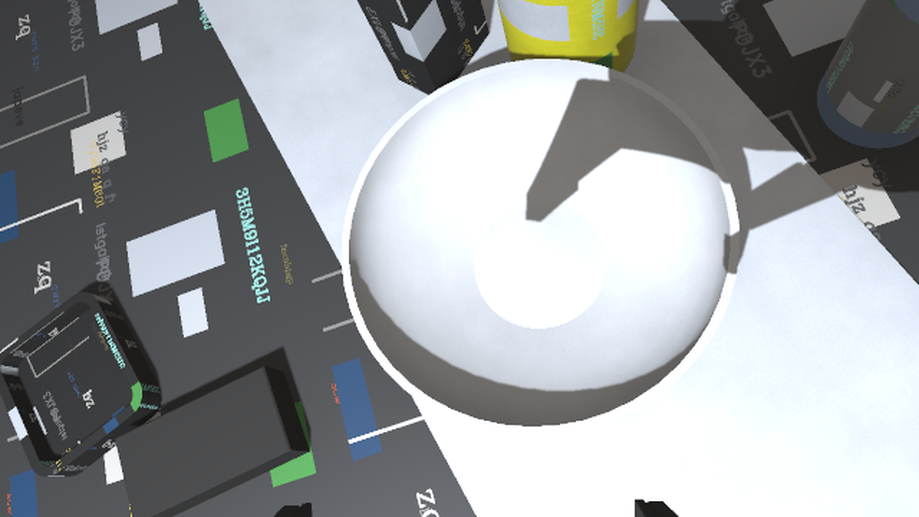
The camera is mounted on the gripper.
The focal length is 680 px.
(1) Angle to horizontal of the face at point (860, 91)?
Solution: approximately 90°
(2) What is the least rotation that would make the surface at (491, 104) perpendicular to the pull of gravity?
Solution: approximately 57°
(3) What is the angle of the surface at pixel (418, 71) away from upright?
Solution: approximately 0°
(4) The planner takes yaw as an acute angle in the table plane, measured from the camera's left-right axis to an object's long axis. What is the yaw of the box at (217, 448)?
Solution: approximately 24°
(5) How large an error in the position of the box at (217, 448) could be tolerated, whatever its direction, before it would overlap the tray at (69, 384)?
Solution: approximately 0.7 cm
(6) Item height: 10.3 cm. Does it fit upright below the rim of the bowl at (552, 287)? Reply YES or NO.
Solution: NO
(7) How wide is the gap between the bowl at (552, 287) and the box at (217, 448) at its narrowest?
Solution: approximately 6.1 cm
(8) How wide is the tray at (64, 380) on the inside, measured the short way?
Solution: approximately 5.8 cm
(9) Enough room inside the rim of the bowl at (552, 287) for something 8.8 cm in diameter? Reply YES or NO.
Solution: YES
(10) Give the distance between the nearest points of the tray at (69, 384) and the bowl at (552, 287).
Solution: approximately 12.7 cm
